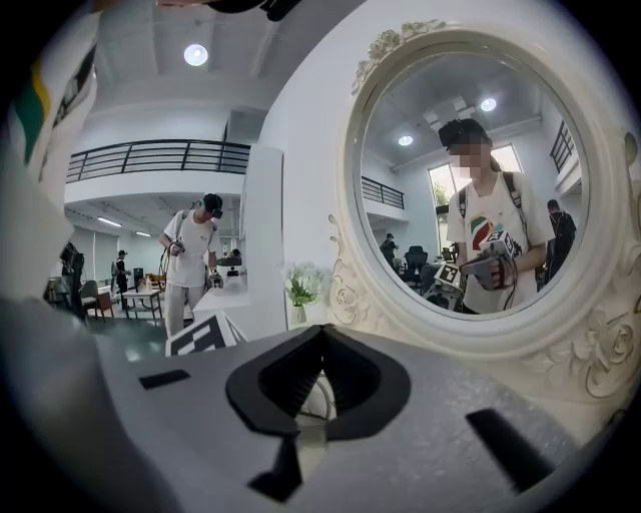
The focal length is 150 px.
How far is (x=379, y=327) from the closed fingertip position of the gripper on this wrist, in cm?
25.8

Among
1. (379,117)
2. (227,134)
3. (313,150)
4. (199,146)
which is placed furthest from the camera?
(227,134)

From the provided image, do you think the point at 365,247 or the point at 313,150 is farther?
the point at 313,150

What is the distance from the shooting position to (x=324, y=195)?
49.4 centimetres

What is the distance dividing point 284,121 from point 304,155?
2.657ft

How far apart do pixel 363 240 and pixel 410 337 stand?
0.225 m

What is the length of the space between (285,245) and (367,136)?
76.9 centimetres

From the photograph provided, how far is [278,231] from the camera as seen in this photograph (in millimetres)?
1033

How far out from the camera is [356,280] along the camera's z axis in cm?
36.3

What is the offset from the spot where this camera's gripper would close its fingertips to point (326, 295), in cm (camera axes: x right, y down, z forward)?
(1.7, 8.3, 35.7)

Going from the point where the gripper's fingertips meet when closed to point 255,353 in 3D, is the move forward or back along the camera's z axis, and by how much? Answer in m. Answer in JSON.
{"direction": "back", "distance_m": 0.042}

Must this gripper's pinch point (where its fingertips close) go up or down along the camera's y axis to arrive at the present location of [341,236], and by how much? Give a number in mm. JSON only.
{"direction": "up", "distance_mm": 93}

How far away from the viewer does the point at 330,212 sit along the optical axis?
1.497 ft

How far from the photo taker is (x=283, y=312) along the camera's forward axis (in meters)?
1.020

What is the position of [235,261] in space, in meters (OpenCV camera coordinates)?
(-1.234, 0.131, 1.969)

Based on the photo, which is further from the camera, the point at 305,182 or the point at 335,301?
the point at 305,182

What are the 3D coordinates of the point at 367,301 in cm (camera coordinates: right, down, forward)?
(10.2, 11.4, 33.2)

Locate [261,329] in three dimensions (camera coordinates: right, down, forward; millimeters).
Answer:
(-421, 536, 937)

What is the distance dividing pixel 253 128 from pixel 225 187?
1975 mm

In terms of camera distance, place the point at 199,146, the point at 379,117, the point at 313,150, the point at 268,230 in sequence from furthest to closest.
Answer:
the point at 199,146 > the point at 268,230 > the point at 313,150 > the point at 379,117

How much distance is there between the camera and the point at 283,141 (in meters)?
1.039

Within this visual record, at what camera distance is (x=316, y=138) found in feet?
1.801

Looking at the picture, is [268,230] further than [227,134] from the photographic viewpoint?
No

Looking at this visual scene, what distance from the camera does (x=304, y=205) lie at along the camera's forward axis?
65.6 cm

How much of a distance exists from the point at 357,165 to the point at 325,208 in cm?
16.8

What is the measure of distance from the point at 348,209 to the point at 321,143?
0.359m

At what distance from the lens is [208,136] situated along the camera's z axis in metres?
2.628
